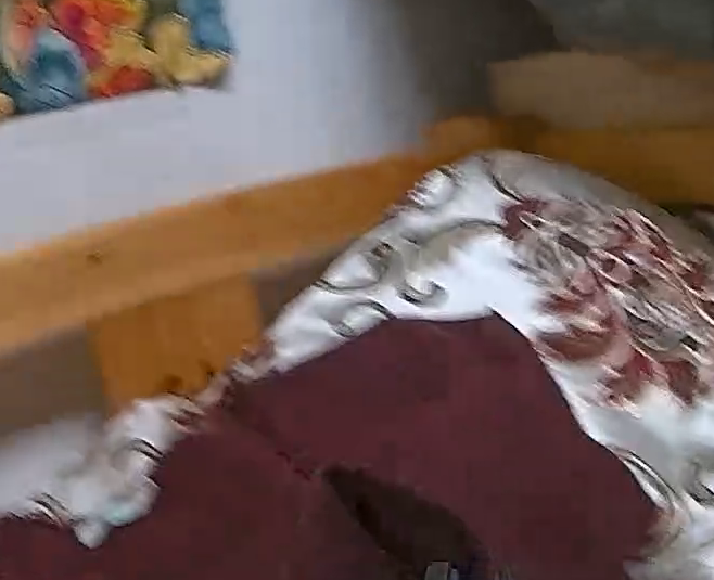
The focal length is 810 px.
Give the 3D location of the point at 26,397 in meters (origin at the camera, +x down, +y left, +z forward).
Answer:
(0.063, 0.215, 0.493)

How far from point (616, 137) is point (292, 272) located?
0.261m

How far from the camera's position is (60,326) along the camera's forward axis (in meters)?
0.481

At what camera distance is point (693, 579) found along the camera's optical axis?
0.296 m

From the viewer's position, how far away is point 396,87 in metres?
0.695

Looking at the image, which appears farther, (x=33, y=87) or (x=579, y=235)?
(x=33, y=87)

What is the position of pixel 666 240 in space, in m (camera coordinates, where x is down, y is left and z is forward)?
(-0.034, -0.193, 0.486)

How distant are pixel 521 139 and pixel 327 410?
0.338m

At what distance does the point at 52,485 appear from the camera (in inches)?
17.27

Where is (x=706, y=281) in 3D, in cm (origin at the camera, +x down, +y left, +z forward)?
(-0.9, -21.2, 46.4)

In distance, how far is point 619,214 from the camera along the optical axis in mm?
482

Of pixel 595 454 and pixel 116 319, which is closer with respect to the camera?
pixel 595 454

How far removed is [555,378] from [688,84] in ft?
0.905

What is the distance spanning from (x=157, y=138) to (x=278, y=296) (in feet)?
0.489

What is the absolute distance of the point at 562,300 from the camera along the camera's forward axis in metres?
0.434

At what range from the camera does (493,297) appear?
450mm

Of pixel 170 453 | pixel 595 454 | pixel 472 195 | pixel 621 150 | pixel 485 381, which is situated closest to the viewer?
pixel 595 454

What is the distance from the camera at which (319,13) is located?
648mm

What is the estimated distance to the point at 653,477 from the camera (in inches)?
13.42

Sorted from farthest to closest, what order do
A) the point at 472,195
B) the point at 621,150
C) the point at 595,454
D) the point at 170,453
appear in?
the point at 621,150 → the point at 472,195 → the point at 170,453 → the point at 595,454

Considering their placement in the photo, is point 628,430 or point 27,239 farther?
point 27,239

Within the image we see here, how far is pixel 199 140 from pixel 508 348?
31.3 centimetres

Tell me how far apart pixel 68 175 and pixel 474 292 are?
29.6cm
